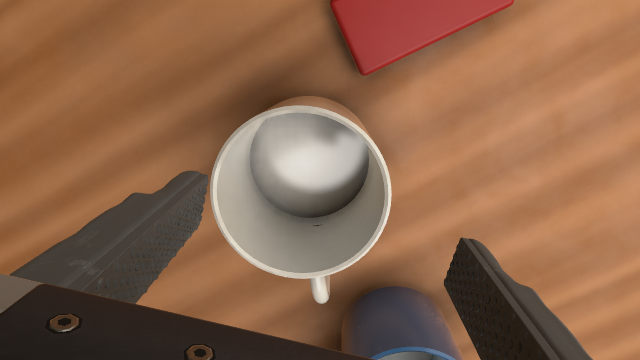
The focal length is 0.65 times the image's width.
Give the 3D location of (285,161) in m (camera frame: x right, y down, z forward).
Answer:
(-0.028, -0.015, 0.347)

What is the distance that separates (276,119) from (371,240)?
13.3 centimetres

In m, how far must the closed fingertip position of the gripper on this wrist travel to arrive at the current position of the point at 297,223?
0.163

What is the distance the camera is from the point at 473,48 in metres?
0.324

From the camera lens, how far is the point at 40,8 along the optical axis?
0.326 meters

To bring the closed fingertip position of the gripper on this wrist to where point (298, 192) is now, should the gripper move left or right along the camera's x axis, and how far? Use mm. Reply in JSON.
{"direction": "left", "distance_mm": 22}

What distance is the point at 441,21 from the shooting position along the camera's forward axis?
0.303 metres

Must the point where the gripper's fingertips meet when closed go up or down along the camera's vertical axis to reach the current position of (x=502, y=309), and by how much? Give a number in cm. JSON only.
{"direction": "down", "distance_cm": 1.9}

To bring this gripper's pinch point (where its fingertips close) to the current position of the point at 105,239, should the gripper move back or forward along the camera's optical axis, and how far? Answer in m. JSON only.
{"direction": "back", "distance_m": 0.076}

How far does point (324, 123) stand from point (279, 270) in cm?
12.7

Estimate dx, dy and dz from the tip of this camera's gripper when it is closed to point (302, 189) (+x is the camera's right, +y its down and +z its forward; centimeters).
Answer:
(-1.9, -1.4, 16.9)

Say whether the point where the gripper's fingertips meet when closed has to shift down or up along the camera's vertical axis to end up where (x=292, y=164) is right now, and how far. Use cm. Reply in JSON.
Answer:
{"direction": "up", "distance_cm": 3.5}

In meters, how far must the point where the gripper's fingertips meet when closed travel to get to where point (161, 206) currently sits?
0.074

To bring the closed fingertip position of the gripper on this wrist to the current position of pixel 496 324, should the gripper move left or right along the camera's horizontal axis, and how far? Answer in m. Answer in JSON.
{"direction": "right", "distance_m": 0.053}

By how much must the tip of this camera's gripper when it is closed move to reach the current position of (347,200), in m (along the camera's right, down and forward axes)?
(0.019, -0.005, 0.170)

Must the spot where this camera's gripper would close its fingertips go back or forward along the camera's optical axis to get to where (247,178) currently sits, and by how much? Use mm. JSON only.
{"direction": "forward", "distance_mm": 151}

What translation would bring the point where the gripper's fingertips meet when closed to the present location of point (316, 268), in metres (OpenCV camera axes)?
(-0.006, 0.035, 0.089)

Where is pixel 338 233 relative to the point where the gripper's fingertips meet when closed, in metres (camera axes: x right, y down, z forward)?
(0.010, 0.018, 0.129)

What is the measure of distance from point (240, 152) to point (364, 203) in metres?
0.099

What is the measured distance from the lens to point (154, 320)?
69mm
